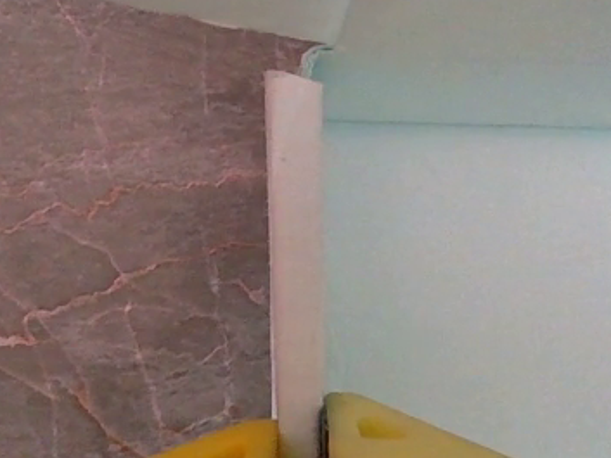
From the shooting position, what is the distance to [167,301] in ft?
0.42

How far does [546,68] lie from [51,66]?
0.301ft

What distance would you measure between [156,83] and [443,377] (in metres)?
0.08

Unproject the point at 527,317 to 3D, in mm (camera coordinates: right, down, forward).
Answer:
(41, 16, 129)

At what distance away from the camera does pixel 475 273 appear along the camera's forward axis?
0.13 metres

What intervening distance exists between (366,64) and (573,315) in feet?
0.20

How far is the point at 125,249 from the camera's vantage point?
126mm

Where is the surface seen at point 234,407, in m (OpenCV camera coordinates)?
(-0.013, 0.033, 0.128)

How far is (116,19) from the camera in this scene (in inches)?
4.96

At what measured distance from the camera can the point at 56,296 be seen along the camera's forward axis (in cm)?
12.5

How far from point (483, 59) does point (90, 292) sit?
84mm

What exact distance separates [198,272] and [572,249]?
0.231 feet

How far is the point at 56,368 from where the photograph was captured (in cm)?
12.5

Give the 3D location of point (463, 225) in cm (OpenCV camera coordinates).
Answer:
(2.9, -0.1, 12.8)

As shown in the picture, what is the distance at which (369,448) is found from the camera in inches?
2.84

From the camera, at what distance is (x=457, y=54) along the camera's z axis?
0.12m

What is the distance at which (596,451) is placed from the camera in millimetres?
130

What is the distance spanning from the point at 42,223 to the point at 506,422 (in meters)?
0.09
